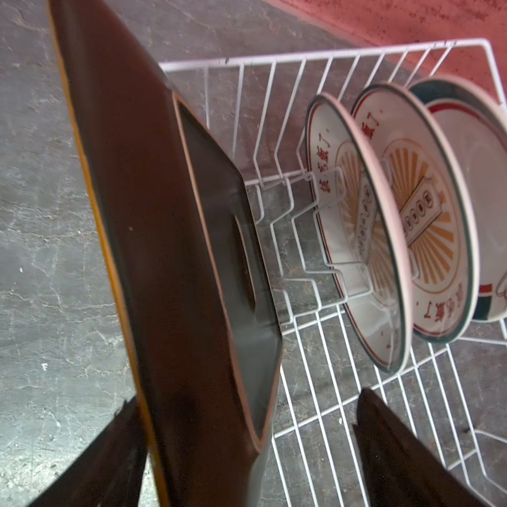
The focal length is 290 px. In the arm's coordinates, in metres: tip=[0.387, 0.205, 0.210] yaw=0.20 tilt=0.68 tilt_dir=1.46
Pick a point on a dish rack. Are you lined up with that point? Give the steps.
Dish rack: at (319, 462)
Spot straight below the gripper: (244, 404)
Offset right in the image ≈ 0.124 m
Offset up in the image ≈ -0.123 m
Image right, in the arm's axes = (cos(yaw), sin(yaw)) = (cos(0.20), sin(0.20)) = (0.980, 0.199)
Image up, in the arm's axes = (-sin(yaw), cos(yaw)) = (-0.199, 0.980)
Move = offset right · image right + offset up · image up = 0.124 · (0.980, 0.199) + (-0.123) · (-0.199, 0.980) = (0.146, -0.096) m
New position = tip + move = (0.387, 0.205) + (0.146, -0.096) = (0.533, 0.109) m
Distance to move = √(0.146² + (-0.096)²) = 0.175 m
Lined up (within 0.02 m)? 0.175 ≥ 0.02, so no
